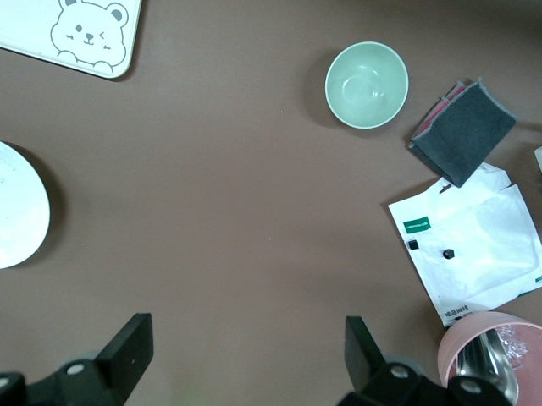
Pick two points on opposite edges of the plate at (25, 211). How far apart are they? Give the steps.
Actual size ≈ 17.1 cm
Edges: (24, 159), (24, 260)
Size in the image = 260 - 159 = 101 px
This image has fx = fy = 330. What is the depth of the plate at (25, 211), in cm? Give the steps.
Distance from the camera = focal length × actual size / size in the image = 330 × 17.1 / 101 = 55.9 cm
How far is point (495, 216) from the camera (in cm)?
55.9
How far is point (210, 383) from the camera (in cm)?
63.0
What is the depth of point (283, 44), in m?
0.508
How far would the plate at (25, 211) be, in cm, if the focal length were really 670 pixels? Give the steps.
Distance from the camera = focal length × actual size / size in the image = 670 × 17.1 / 101 = 113.4 cm
